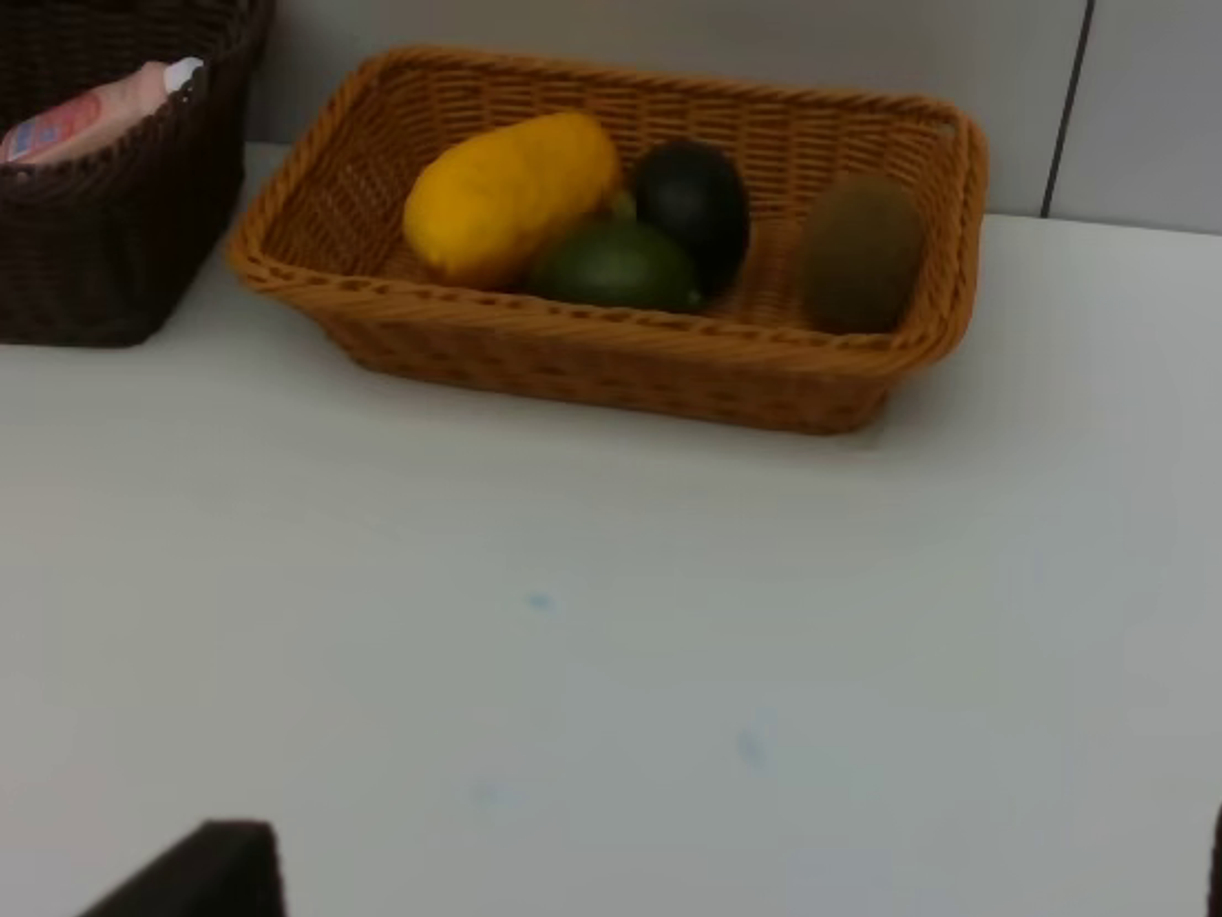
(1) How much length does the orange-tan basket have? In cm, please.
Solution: 29.9 cm
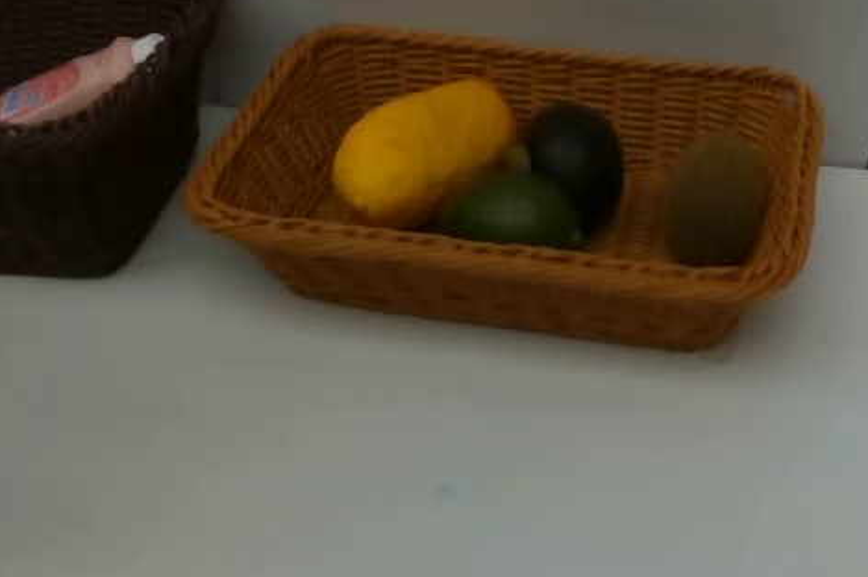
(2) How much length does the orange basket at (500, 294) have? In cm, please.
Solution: 29.9 cm
